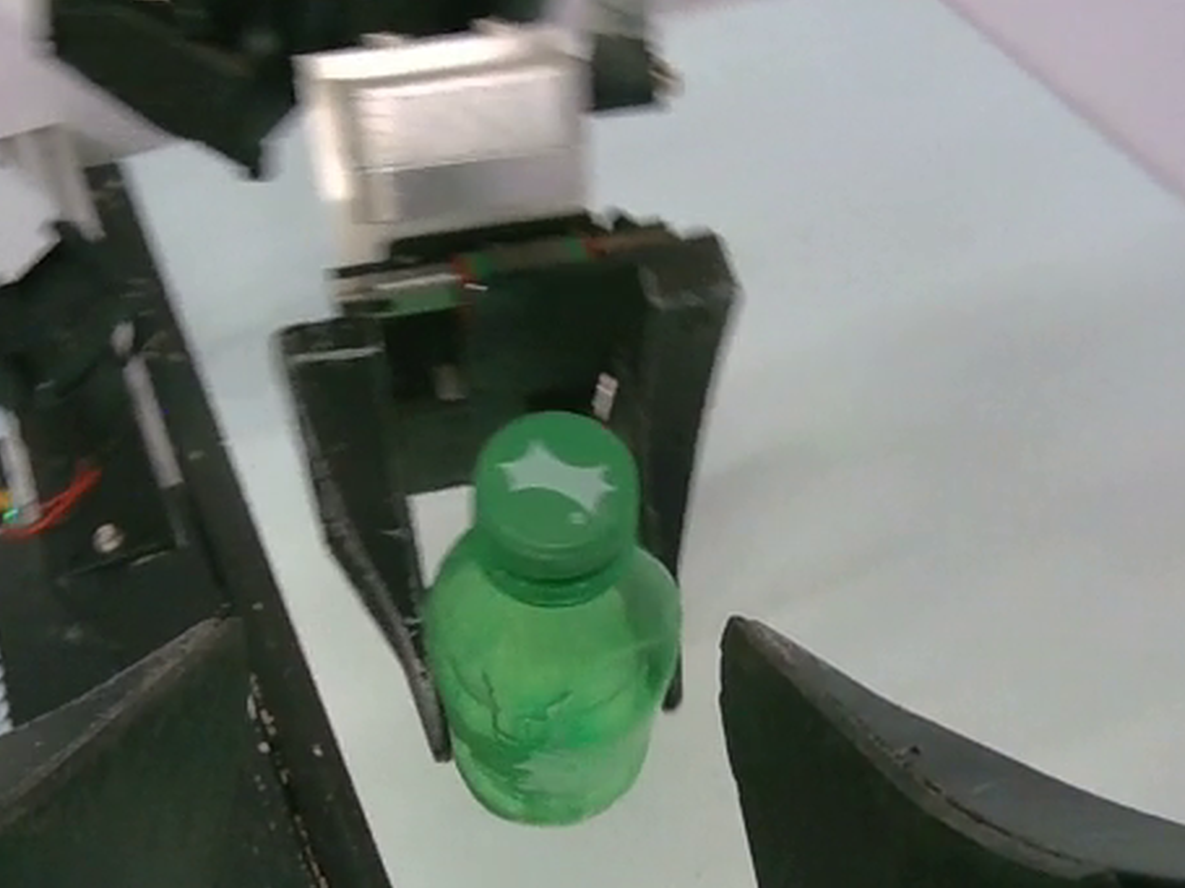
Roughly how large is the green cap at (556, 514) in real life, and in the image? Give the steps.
Physical span: about 3.0 cm
Opposite edges: (556, 412), (556, 579)
Span in pixels = 579 - 412 = 167 px
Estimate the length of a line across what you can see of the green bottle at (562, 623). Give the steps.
Physical span: about 5.8 cm
Opposite edges: (435, 581), (675, 660)
Span in pixels = sqrt((675 - 435)^2 + (660 - 581)^2) = 253 px
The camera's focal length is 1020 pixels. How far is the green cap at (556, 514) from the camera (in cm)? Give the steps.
Depth = focal length * physical span / span in pixels = 1020 * 3.0 / 167 = 18.3 cm
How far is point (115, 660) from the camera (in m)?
0.533
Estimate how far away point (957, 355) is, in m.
0.654
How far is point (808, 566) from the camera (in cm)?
56.8
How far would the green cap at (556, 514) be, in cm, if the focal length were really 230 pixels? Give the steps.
Depth = focal length * physical span / span in pixels = 230 * 3.0 / 167 = 4.1 cm
